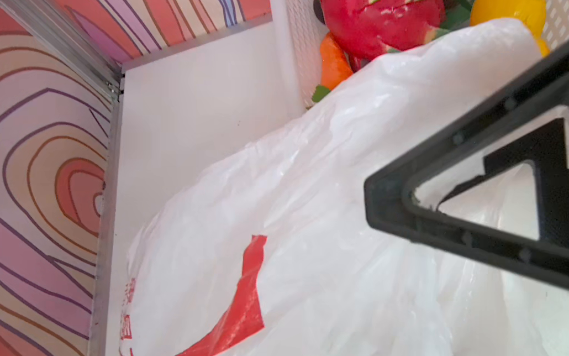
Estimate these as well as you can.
Which is farther from the spot the photo was taken from, the pink dragon fruit at pixel column 375, row 11 or the yellow lemon at pixel column 507, row 6?
the pink dragon fruit
how far away is the point at column 8, row 216 from the camera in this shot
~46.4 cm
Identify the one closer to the camera: the point at column 73, row 5 or the point at column 330, row 41.
the point at column 330, row 41
Tell me the distance between the camera and the orange carrot at pixel column 334, row 63.
~39.0 cm
Where along the depth axis is the point at column 85, row 114, counting from the camera?
~61.7 cm
Quick one: the point at column 281, row 5 or the point at column 405, row 159, which is farther out from the camera?
the point at column 281, row 5
Could you estimate how far the point at column 42, row 150 is from the camera?
~53.2 cm
